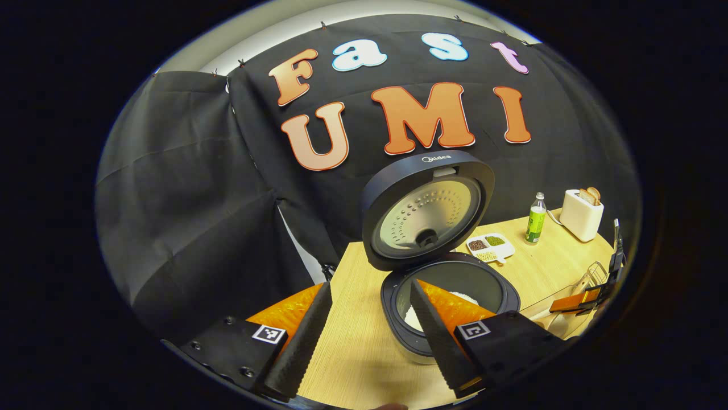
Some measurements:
What's the difference between how far pixel (345,133) is and how far pixel (480,206) is from the camera? In inches, please.
16.6 inches
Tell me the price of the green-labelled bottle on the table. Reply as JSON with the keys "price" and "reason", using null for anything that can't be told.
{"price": null, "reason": "The photo doesn't show what the bottle cost."}
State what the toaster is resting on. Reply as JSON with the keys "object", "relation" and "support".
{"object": "toaster", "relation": "on", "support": "table"}
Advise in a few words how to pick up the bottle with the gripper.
Grip its middle gently, keeping it upright.
